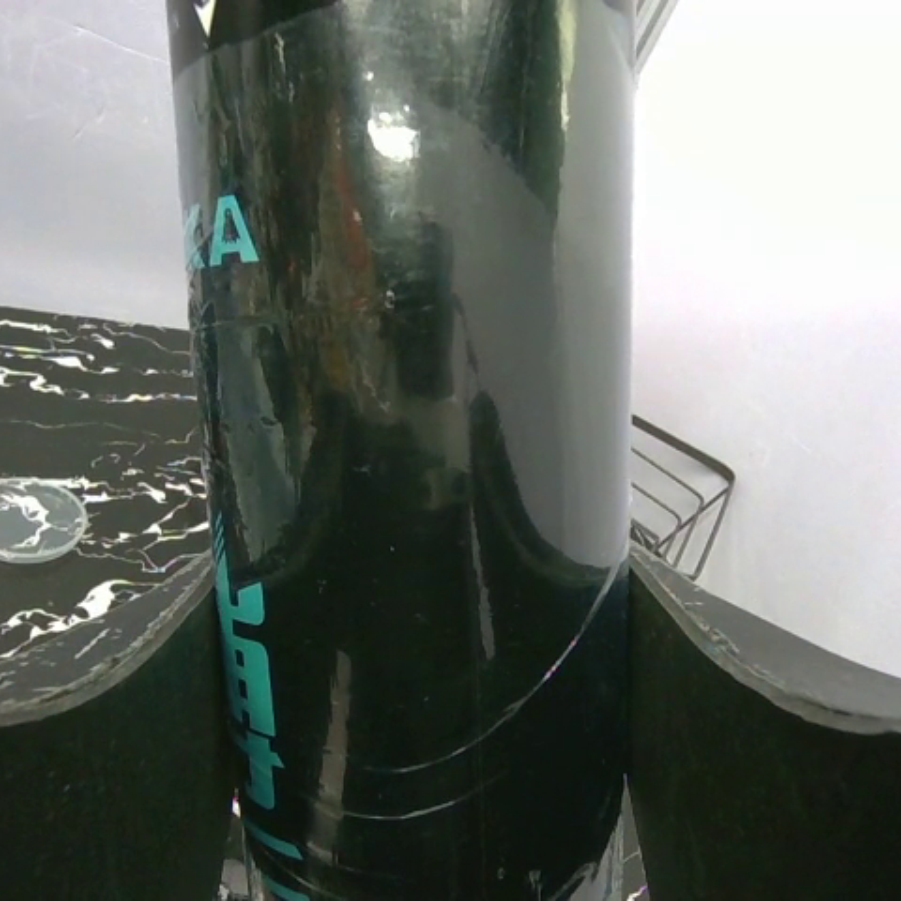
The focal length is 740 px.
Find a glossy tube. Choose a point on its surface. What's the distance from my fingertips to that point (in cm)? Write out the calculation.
Where the fingertips would meet: at (434, 554), depth ~ 14.9 cm
Glossy tube: at (408, 167), depth ~ 8.7 cm
Ahead = object depth - fingertip depth = 8.7 - 14.9 = -6.2 cm
Right of the fingertips ~ -0.2 cm
Down from the fingertips ~ -5.4 cm
Straight-line distance = sqrt(ahead**2 + right**2 + down**2) = sqrt((-6.2)**2 + (-0.2)**2 + (-5.4)**2) = 8.2 cm
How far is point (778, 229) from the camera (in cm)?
64.0
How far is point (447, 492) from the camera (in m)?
0.094
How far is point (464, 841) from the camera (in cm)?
10.1
